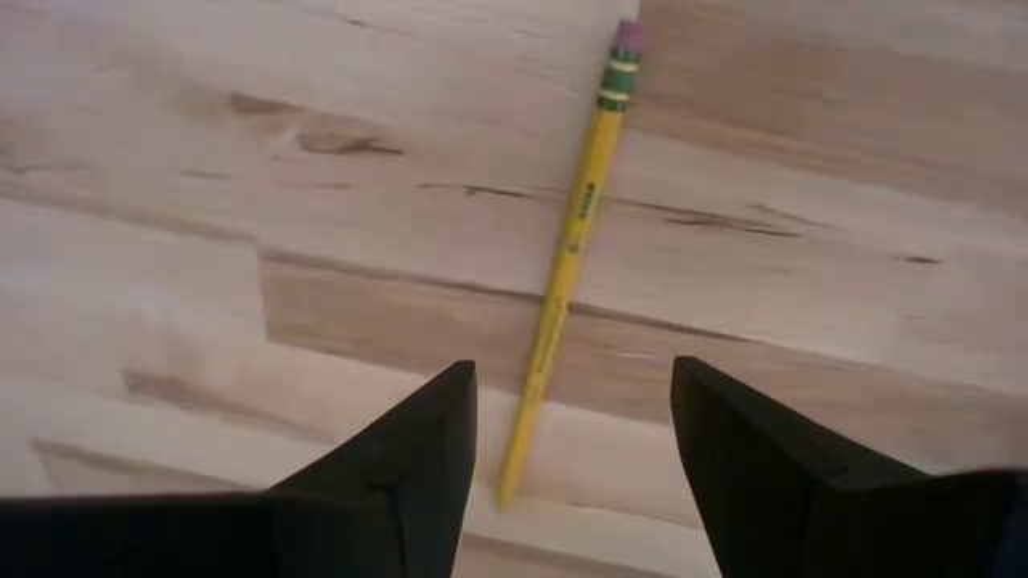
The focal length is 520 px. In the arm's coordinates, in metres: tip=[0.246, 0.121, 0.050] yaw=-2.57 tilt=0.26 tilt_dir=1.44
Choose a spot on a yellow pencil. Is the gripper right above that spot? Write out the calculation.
Yellow pencil: pixel (566, 265)
Where the gripper would land: (592, 251)
Gap right in the picture ≈ -0.007 m
Gap up in the picture ≈ -0.004 m
Picture right, in the arm's axes = (cos(yaw), sin(yaw)) = (cos(-2.57), sin(-2.57)) = (-0.841, -0.541)
Picture up, in the arm's axes = (-sin(yaw), cos(yaw)) = (0.541, -0.841)
Move = gap right × picture right + gap up × picture up = -0.007 × (-0.841, -0.541) + (-0.004) × (0.541, -0.841) = (0.004, 0.007) m
Goal = tip + move = (0.246, 0.121) + (0.004, 0.007) = (0.250, 0.128) m
Length of the move = √(0.004² + 0.007²) = 0.008 m
Lined up (within 0.02 m)? 0.008 < 0.02, so yes
